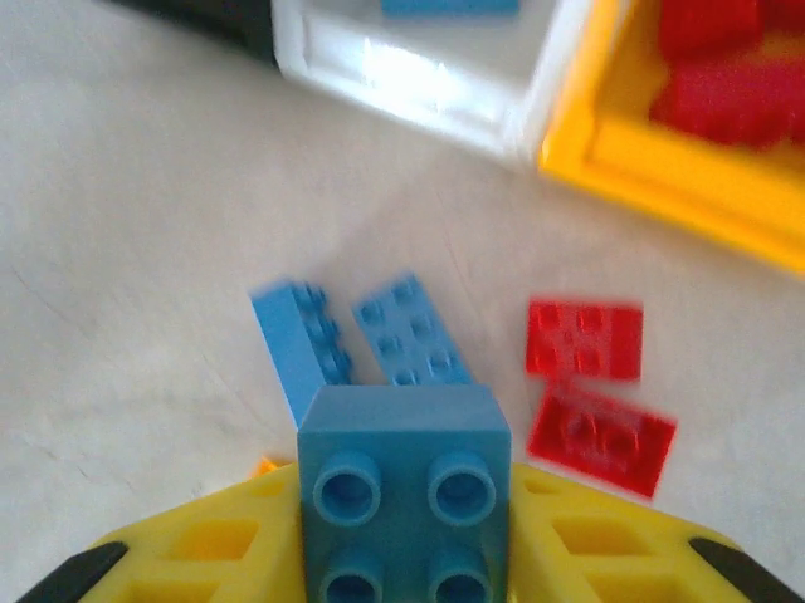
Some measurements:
How wide does the hand have to open to take the red lego at (599, 436)? Round it. Tell me briefly. Answer: The red lego at (599, 436) is roughly 0.03 m across.
